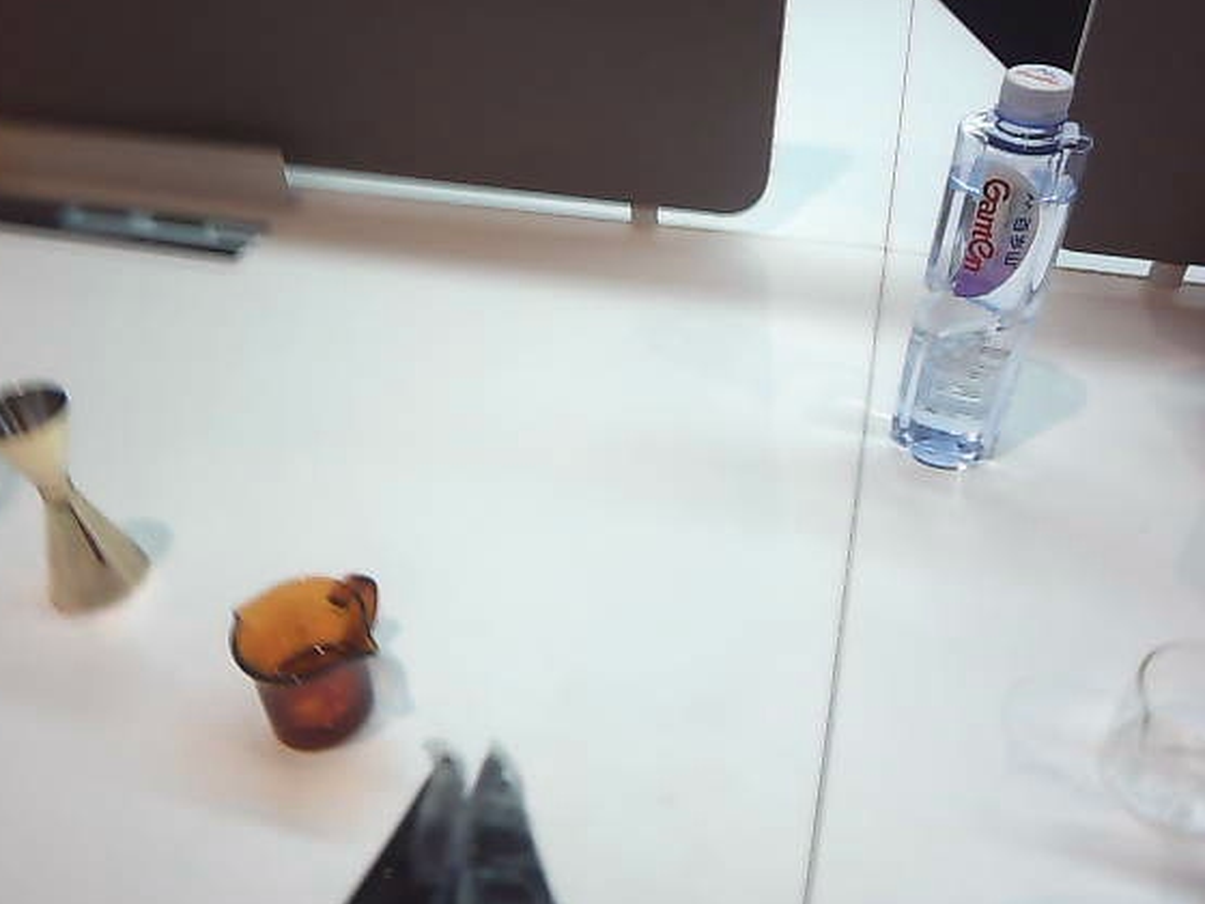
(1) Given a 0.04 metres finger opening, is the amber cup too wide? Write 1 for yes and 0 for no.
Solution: 1
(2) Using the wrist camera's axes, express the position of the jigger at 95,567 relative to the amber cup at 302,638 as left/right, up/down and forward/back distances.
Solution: Left by 0.126 metres / up by 0.023 metres / forward by 0.061 metres
